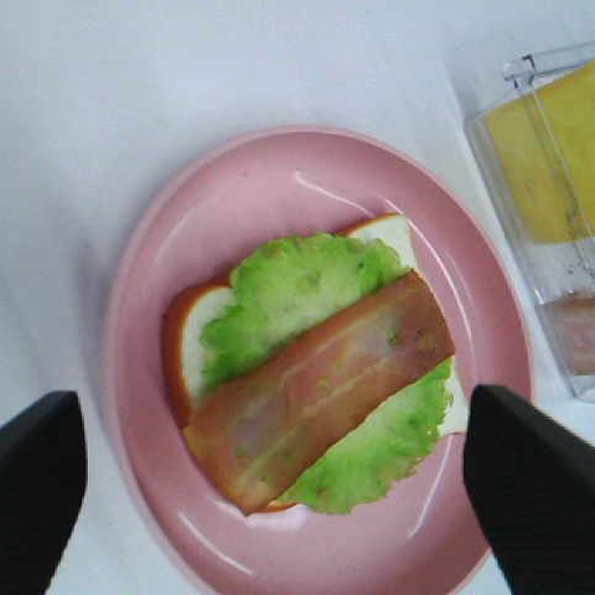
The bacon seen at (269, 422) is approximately 4.5 cm in width.
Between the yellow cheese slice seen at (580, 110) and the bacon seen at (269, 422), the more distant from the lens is the yellow cheese slice.
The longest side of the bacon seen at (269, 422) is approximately 12.3 cm.
